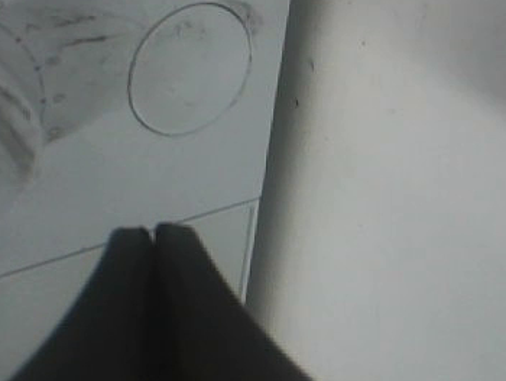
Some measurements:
**is the round button seen at column 188, row 70 thinner than 1.6 centimeters across
A. No B. Yes**
A

**What's the camera's distance to the round button seen at column 188, row 70?
A. 17.8 centimeters B. 33.8 centimeters**
A

